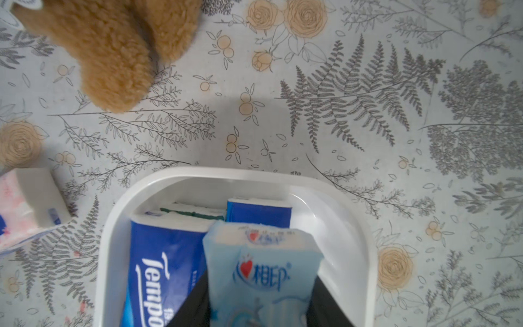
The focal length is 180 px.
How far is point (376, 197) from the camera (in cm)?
17.3
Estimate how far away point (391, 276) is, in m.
0.174
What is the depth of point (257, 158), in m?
0.171
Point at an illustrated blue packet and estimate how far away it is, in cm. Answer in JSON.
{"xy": [264, 260], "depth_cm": 7.0}
